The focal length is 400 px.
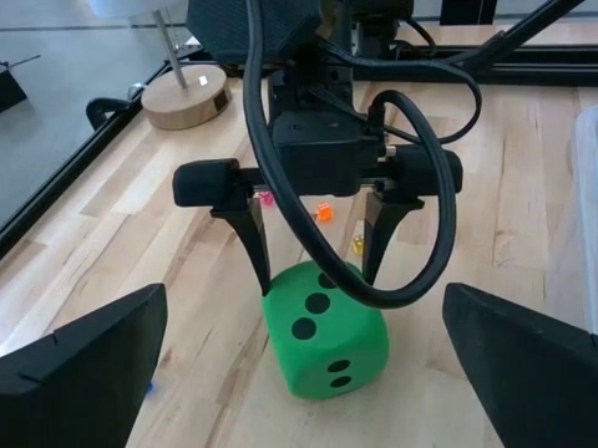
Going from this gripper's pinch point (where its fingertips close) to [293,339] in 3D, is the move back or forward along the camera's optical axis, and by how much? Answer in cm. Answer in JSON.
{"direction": "forward", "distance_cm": 16.1}

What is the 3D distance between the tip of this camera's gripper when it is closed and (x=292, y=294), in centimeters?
18.5

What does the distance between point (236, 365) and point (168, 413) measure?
6.6 cm

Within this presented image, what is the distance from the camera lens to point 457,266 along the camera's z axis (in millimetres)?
383

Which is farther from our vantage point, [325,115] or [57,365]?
[325,115]

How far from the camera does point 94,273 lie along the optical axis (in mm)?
435

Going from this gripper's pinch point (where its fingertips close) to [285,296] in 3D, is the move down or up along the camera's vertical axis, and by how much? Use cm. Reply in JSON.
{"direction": "down", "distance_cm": 3.3}

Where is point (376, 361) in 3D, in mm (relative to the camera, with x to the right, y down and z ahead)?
(54, 96, 284)

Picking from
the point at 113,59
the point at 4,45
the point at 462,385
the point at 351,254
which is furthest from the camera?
the point at 4,45

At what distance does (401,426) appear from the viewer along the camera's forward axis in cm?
29.8

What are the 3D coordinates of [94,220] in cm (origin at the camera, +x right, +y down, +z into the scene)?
(-25.9, -0.4, 49.2)

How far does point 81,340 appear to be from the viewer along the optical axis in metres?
0.069

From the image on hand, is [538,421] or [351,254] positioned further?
[351,254]

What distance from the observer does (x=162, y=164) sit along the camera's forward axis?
55.2cm

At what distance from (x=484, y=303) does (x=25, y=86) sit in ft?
12.352

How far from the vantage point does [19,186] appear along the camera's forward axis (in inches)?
84.21

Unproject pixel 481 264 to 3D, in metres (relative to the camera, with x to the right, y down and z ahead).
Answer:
(0.168, 0.037, 0.383)

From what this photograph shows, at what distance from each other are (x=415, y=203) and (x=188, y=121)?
0.435 metres

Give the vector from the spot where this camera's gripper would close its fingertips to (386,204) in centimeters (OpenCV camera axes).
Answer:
(5.4, -3.2, 15.4)

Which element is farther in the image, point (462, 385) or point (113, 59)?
point (113, 59)

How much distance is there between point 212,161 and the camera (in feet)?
0.867

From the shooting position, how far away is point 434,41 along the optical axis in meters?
0.655

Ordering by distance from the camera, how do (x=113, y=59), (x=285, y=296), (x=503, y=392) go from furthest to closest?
(x=113, y=59)
(x=285, y=296)
(x=503, y=392)

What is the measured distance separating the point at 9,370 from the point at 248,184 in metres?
0.221

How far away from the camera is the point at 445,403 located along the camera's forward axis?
0.305 m

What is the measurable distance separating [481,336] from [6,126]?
330.9 centimetres

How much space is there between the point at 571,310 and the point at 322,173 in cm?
26.2
